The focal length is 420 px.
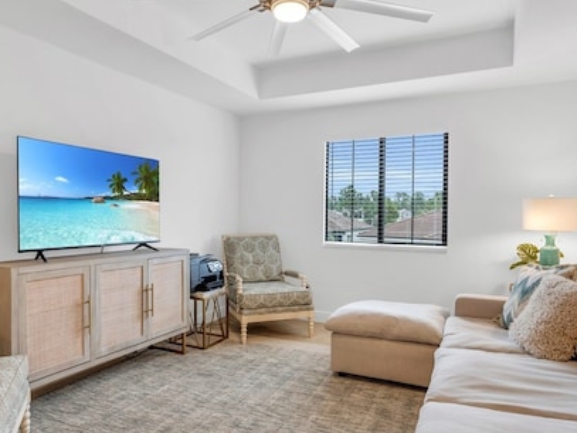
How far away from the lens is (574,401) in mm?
1727

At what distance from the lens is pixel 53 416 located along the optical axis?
8.05 feet

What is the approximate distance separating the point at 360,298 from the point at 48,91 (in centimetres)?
354

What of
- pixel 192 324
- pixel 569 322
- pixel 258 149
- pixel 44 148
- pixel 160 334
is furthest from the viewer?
pixel 258 149

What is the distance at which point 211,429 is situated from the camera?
7.77 feet

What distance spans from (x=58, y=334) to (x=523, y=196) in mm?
4038

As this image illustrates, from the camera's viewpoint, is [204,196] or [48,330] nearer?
[48,330]

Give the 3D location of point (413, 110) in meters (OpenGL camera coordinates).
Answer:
(1.29, 1.11, -4.45)

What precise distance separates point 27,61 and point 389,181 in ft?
11.5

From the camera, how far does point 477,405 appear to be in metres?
1.71

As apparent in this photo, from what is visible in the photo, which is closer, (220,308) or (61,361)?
(61,361)

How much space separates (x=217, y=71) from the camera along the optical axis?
12.2 ft

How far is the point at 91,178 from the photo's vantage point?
3067 mm

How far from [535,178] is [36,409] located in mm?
4412

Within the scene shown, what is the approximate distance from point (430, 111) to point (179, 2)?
268 centimetres

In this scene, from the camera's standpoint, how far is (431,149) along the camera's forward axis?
14.6 feet

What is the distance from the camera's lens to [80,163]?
117 inches

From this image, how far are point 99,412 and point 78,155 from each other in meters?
1.74

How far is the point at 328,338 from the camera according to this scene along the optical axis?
4.17 metres

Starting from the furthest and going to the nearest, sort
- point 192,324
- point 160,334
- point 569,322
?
1. point 192,324
2. point 160,334
3. point 569,322

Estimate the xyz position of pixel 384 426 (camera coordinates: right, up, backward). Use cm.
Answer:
(55, -121, -243)

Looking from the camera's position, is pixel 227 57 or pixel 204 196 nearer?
pixel 227 57

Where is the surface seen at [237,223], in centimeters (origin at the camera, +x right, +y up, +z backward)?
(-65, -9, -526)
